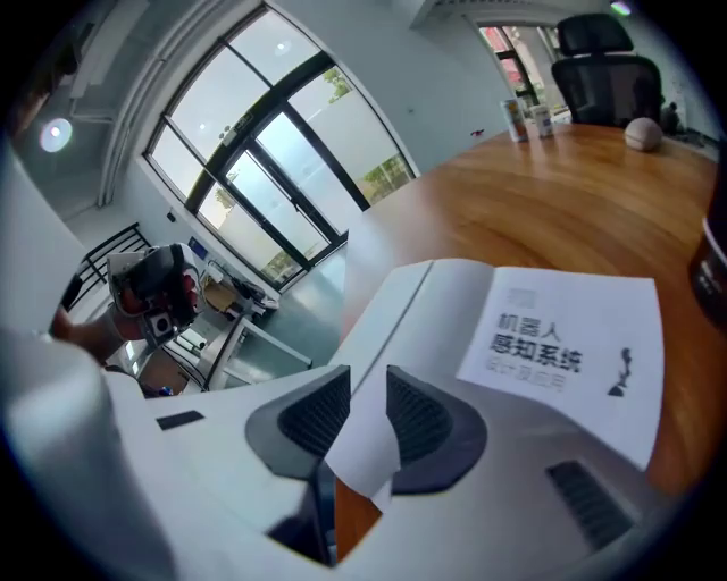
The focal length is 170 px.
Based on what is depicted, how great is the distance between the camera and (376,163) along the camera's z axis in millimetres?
2440

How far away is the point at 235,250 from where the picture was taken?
3.025 meters

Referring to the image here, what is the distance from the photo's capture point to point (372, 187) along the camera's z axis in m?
2.670

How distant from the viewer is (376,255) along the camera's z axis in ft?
1.274

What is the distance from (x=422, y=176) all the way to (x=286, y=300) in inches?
121.43

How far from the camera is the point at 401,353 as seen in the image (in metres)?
0.184

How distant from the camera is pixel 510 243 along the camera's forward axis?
189mm

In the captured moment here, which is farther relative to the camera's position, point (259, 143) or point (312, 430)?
point (259, 143)

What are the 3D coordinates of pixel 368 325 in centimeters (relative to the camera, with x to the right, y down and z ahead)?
(0.3, 6.1, 25.0)

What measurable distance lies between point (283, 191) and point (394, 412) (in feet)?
10.709

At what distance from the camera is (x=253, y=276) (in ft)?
10.337

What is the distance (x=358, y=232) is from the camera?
1.945 ft

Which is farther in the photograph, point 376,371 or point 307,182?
point 307,182

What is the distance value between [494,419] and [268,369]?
2.355 metres

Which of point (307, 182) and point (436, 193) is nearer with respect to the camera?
point (436, 193)

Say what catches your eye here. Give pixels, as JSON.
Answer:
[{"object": "book", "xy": [544, 329]}]

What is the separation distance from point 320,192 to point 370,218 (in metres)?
2.501

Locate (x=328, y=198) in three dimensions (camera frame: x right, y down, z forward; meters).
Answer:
(-0.635, -1.454, 2.693)
